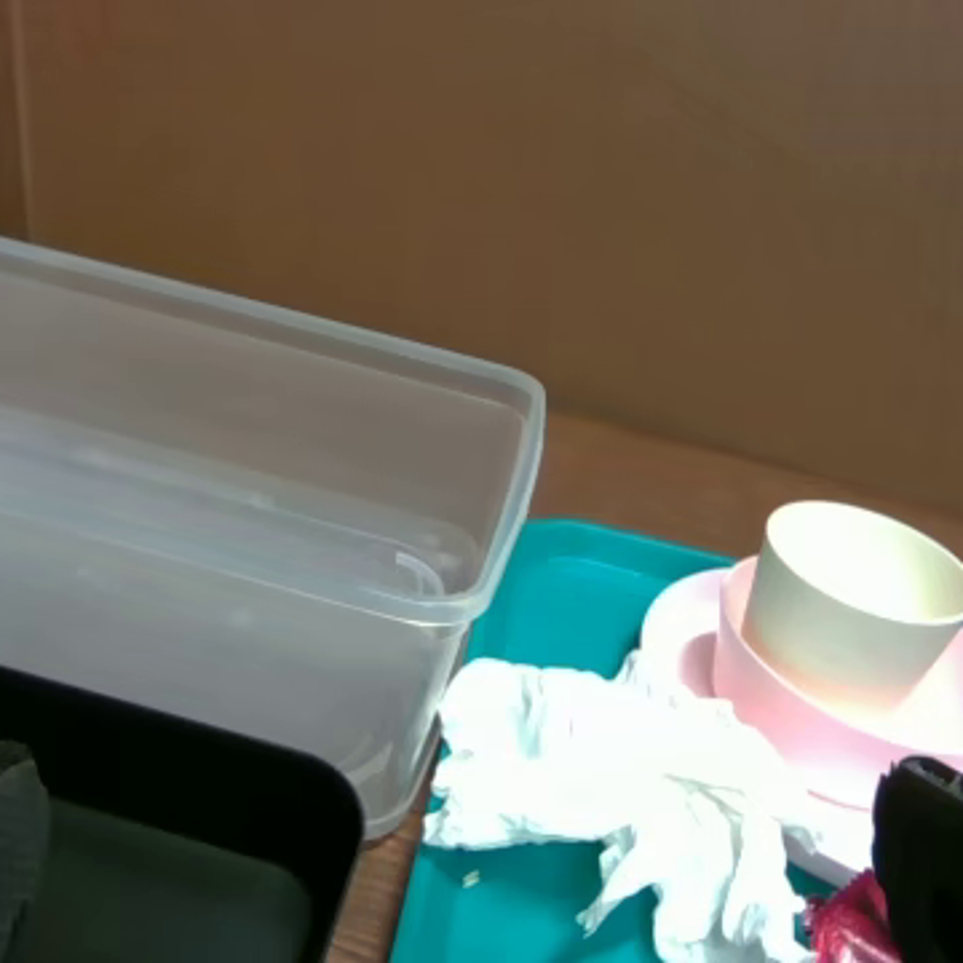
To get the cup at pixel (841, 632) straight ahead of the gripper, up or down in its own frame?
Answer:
You'd move down.
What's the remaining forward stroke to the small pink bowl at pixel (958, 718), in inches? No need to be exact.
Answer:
7 inches ahead.
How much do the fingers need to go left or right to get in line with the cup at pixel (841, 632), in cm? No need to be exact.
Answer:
Roughly 13 centimetres right.
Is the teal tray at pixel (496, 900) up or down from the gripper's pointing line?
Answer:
Go down.
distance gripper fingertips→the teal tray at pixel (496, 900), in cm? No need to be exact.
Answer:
Around 20 centimetres, I'd say.
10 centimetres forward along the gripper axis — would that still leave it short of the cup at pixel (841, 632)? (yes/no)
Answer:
Yes
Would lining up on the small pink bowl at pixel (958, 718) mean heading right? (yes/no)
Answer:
Yes
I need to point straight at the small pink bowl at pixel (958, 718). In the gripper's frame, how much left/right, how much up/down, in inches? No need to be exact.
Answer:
Move 7 inches right and 6 inches down.
